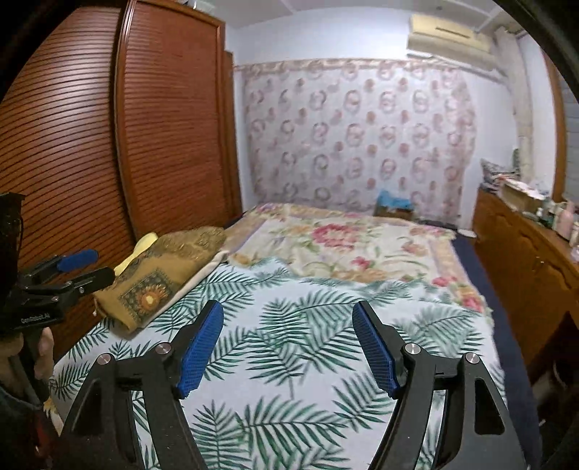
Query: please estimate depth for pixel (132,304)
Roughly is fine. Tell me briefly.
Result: Looking through the camera, pixel (132,304) is about 0.30 metres away.
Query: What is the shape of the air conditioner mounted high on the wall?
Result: The air conditioner has a long, rectangular shape.
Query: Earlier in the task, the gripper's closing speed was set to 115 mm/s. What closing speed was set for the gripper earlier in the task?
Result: The gripper's closing speed was set to 115 mm/s.
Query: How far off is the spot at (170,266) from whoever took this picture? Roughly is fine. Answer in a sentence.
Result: The photo places the spot at (170,266) at a depth of 0.39 metres.
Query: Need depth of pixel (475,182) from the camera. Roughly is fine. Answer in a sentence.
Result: The distance between the camera and pixel (475,182) comes out to 1.45 metres.
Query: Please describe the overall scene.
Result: The scene shows a bedroom with a large bed covered by a white sheet with a green leaf print, with floral fabric towards the far end. Brown louvred wardrobe doors stand on the left, a patterned curtain hangs on the far wall, and a wooden cabinet with items on top is on the right. Black gripper parts with blue pads extend into the foreground.
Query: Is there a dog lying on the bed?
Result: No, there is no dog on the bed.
